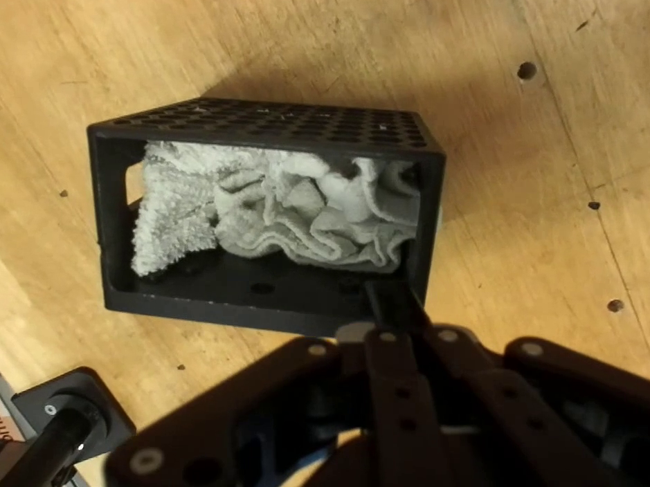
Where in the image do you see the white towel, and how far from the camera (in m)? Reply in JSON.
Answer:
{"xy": [294, 207], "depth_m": 0.238}

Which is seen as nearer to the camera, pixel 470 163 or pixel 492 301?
pixel 470 163

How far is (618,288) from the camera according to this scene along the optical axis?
1.084 feet

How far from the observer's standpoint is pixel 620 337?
0.342m

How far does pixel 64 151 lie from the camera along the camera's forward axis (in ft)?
1.090

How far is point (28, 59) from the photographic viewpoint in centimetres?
31.3

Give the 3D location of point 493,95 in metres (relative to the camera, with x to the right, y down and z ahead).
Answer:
(0.096, -0.085, 0.297)

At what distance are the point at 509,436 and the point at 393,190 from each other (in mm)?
150

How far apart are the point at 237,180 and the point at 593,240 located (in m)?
0.223

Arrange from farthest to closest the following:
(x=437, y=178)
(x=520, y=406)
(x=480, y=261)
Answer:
1. (x=480, y=261)
2. (x=437, y=178)
3. (x=520, y=406)

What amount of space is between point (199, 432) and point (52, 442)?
0.355 m

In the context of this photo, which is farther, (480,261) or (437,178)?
(480,261)

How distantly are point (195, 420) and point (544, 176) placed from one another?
0.275 meters

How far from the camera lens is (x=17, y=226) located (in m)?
0.356

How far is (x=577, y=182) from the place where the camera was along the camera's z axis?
31.0 centimetres

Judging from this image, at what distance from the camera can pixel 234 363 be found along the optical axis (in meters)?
0.380

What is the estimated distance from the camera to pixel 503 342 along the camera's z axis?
352 mm

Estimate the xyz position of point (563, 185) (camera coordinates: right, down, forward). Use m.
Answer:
(0.141, -0.034, 0.311)
